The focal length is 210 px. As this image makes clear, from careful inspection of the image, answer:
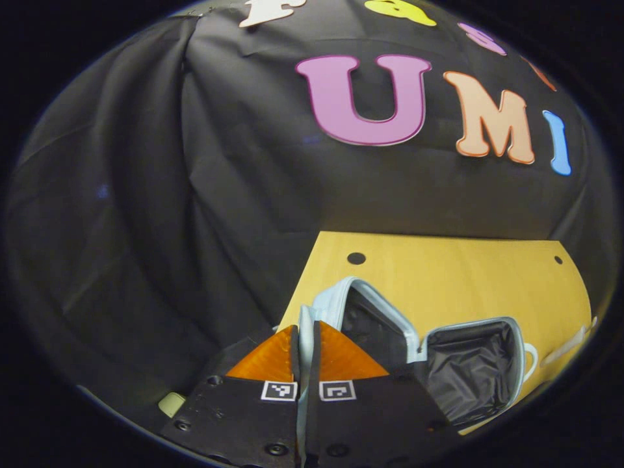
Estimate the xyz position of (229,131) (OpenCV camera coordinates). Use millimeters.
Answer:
(-239, -340, 504)

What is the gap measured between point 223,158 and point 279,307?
791mm

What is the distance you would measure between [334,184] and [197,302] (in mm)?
637

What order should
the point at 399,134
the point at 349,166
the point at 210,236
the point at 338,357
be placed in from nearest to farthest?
the point at 338,357
the point at 399,134
the point at 349,166
the point at 210,236

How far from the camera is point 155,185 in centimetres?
45.0

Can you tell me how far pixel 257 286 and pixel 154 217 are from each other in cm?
54.5

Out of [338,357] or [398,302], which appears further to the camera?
[398,302]

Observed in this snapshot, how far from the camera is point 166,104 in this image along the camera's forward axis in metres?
0.391

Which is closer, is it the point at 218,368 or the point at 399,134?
the point at 399,134

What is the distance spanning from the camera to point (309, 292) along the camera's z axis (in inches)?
19.27

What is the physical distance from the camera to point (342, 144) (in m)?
0.488

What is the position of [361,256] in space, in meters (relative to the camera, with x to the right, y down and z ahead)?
(0.142, 0.073, 0.585)

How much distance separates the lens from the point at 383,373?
0.072 metres

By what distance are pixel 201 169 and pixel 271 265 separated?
0.490m

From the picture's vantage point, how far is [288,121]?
469 mm

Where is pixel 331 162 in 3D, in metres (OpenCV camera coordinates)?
(0.052, -0.218, 0.530)

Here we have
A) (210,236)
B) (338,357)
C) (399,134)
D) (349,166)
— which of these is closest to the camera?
(338,357)

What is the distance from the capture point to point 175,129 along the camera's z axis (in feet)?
1.502

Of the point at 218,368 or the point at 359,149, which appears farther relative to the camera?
the point at 218,368

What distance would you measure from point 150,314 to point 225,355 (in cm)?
45.0

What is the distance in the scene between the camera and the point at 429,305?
400 mm

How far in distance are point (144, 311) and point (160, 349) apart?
0.575 feet

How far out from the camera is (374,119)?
1.369 ft
